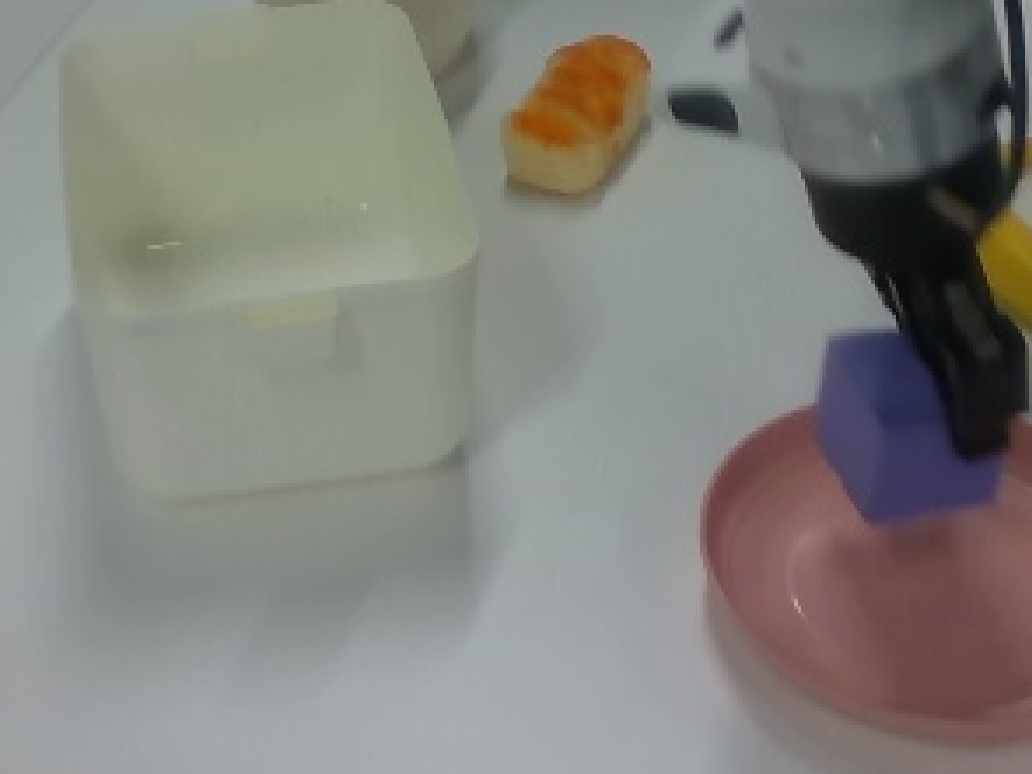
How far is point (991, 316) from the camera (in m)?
0.854
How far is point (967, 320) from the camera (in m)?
0.821
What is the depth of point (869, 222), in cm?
80.9
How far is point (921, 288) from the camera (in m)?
0.831
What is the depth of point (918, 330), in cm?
85.5
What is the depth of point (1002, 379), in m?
0.826
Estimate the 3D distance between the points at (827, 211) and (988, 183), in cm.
6.0
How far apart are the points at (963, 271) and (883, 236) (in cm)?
3.8
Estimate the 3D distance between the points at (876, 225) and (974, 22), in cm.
9.4
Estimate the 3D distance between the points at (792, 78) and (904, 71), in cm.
3.9
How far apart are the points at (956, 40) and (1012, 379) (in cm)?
15.2
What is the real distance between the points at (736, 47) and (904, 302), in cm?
13.2
